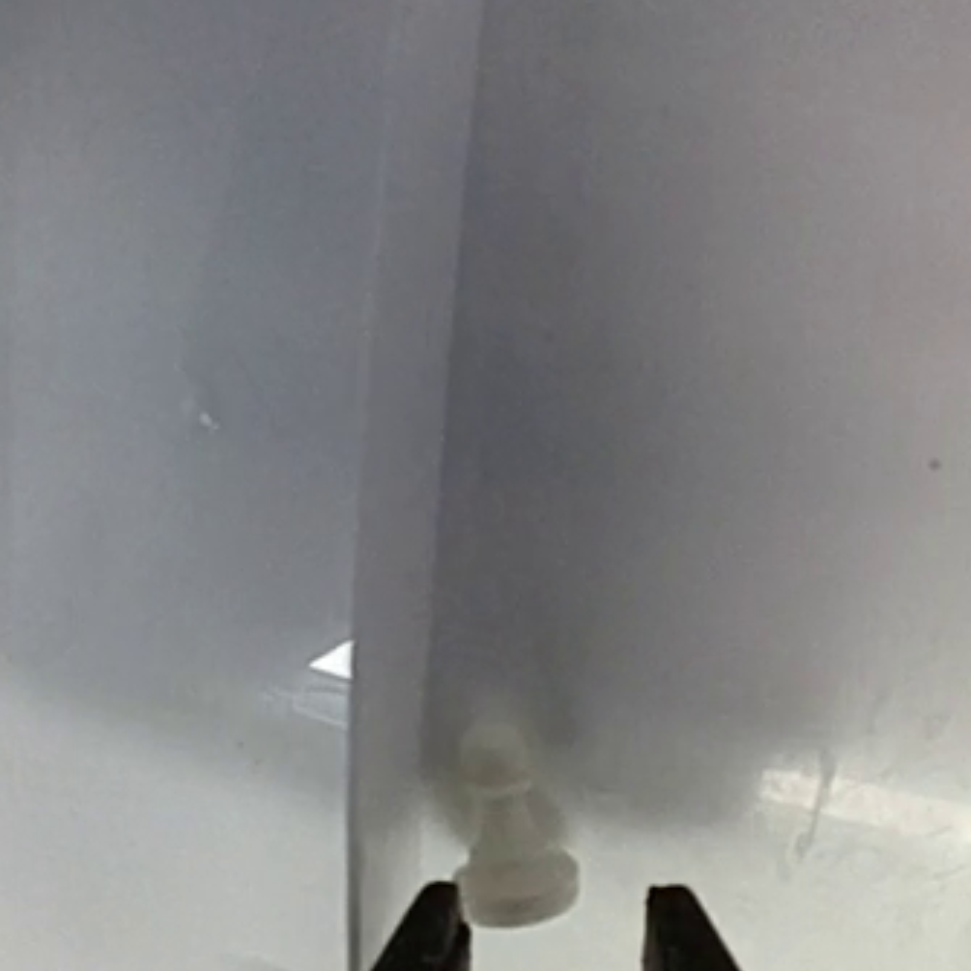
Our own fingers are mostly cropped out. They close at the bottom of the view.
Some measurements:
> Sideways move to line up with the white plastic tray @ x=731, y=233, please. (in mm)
right: 18 millimeters
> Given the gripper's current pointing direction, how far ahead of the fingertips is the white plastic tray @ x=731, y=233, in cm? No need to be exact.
4 centimeters
